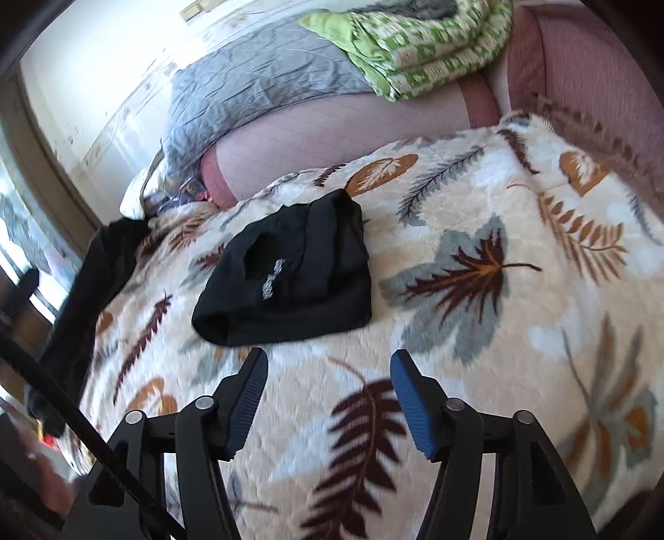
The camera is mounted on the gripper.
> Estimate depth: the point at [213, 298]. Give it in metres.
Along the camera's viewing axis, the point at [213, 298] is 0.240 m out.
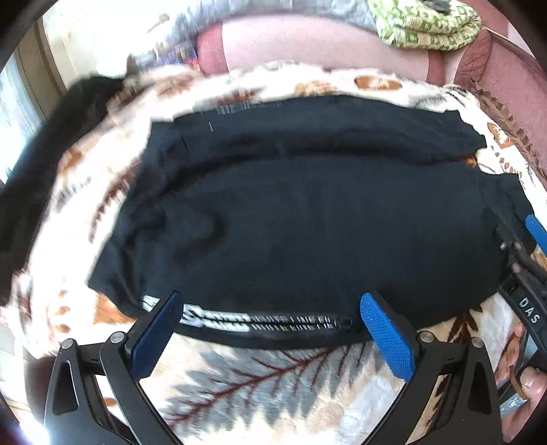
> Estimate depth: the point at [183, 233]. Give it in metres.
Along the camera's viewing axis, the point at [183, 233] is 0.156 m out.
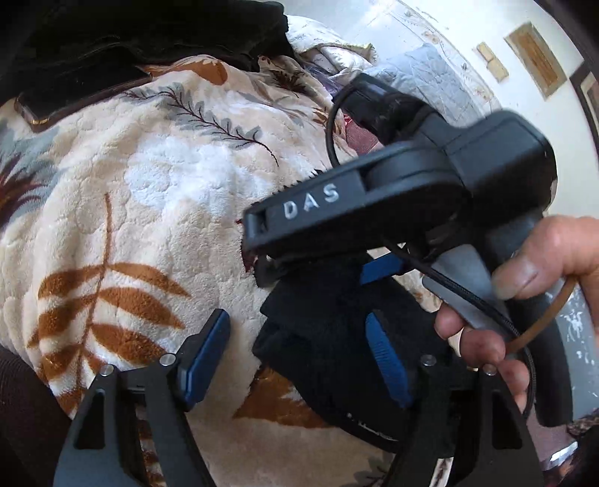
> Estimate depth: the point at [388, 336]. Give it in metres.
Along the camera's viewing axis, the point at [388, 336] is 0.088 m out.
